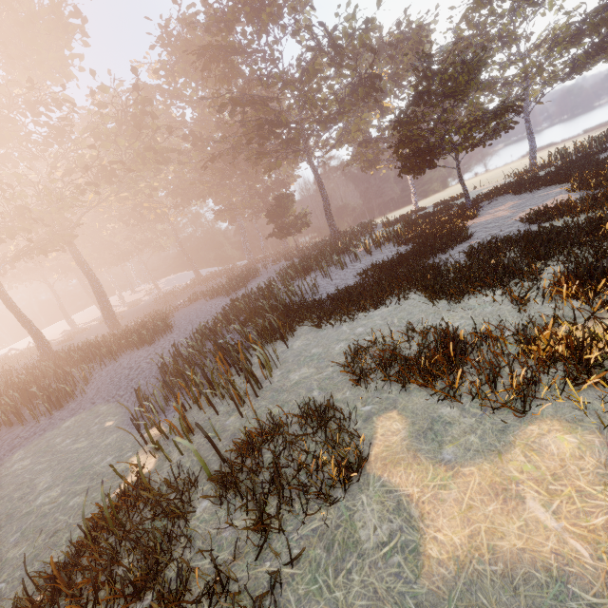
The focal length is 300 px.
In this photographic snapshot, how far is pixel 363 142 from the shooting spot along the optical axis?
121ft

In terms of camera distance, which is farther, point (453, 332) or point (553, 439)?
point (453, 332)

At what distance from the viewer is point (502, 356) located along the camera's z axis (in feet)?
16.4

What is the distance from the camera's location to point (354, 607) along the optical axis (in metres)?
2.97

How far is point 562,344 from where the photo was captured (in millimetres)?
4625

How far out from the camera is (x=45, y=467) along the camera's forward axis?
9859 mm

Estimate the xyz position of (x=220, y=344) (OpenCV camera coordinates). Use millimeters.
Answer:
(-3593, 1745, 13141)

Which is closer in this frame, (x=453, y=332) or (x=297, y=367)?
(x=453, y=332)

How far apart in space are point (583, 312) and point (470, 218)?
43.8 feet

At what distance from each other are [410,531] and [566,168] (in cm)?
2390

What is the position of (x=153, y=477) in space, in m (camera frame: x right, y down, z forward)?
(-3.19, 3.68, 6.45)

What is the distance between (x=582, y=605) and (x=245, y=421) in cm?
580

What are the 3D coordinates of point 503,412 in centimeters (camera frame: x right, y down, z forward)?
(285, 156, 435)

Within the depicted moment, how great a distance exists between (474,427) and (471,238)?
1135 centimetres

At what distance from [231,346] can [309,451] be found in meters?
7.74

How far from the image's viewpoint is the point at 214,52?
28.6 m

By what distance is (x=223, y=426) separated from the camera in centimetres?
721

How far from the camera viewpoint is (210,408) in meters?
8.58

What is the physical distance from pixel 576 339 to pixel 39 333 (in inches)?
1309

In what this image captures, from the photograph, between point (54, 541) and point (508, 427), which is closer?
point (508, 427)

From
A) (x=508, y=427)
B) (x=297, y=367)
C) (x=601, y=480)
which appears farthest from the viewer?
(x=297, y=367)

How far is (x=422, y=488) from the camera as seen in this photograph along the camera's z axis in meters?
3.80

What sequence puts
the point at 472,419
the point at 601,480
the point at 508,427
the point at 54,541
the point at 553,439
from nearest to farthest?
the point at 601,480 → the point at 553,439 → the point at 508,427 → the point at 472,419 → the point at 54,541
